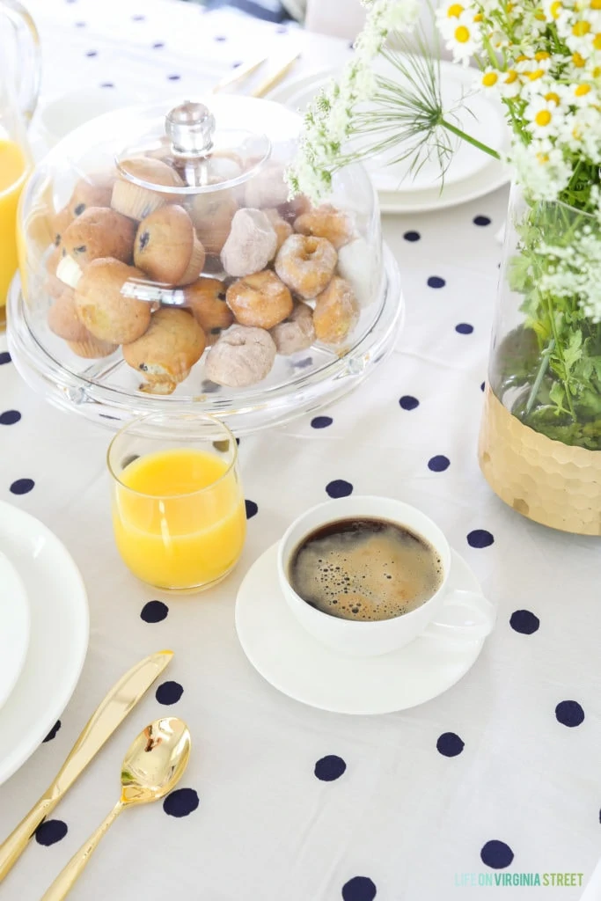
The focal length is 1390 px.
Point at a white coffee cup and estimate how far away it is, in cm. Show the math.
Pixel: (400, 628)
Opposite edges: (281, 539), (488, 633)
Size in pixels = √((488 - 281)² + (633 - 539)²) = 227 px
Real size ≈ 13.2 cm
Depth = focal length · real size / size in pixels = 1390 · 13.2 / 227 = 80.8 cm
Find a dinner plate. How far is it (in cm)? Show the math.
Pixel: (426, 182)
Opposite edges: (269, 98), (505, 170)
Size in pixels = √((505 - 269)² + (170 - 98)²) = 247 px
Real size ≈ 21.0 cm
Depth = focal length · real size / size in pixels = 1390 · 21.0 / 247 = 118.2 cm
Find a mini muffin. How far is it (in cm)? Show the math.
Pixel: (166, 349)
Opposite edges: (142, 390), (188, 313)
Size in pixels = √((188 - 142)² + (390 - 313)²) = 90 px
Real size ≈ 5.9 cm
Depth = focal length · real size / size in pixels = 1390 · 5.9 / 90 = 91.1 cm
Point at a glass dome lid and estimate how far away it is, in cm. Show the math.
Pixel: (195, 268)
Opposite edges: (20, 250), (399, 290)
Size in pixels = √((399 - 20)² + (290 - 250)²) = 381 px
Real size ≈ 26.0 cm
Depth = focal length · real size / size in pixels = 1390 · 26.0 / 381 = 94.9 cm
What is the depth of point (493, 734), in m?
0.790
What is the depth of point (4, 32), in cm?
110.0
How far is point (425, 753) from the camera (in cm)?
78.1
